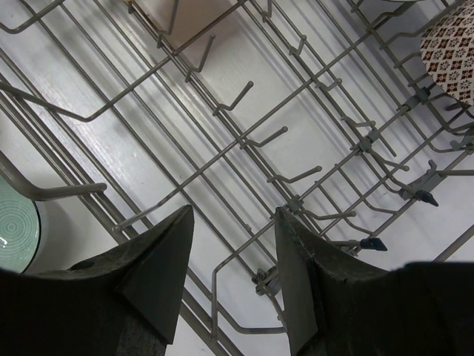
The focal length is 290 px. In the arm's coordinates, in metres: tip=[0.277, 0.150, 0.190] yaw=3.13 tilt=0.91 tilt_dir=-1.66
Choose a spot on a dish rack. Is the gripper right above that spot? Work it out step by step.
Dish rack: at (223, 119)
Going straight down, the gripper lands at: (223, 197)
Offset right in the image ≈ 0.000 m
Offset up in the image ≈ 0.087 m
Image right, in the arm's axes = (cos(yaw), sin(yaw)) = (cos(3.13), sin(3.13)) = (-1.000, 0.012)
Image up, in the arm's axes = (-sin(yaw), cos(yaw)) = (-0.012, -1.000)
Move = offset right * image right + offset up * image up = 0.000 * (-1.000, 0.012) + 0.087 * (-0.012, -1.000) = (-0.001, -0.087) m
Goal = tip + move = (0.277, 0.150) + (-0.001, -0.087) = (0.276, 0.063) m
Distance to move = sqrt((-0.001)^2 + (-0.087)^2) = 0.087 m
Lined up (within 0.02 m)? 0.087 >= 0.02, so no
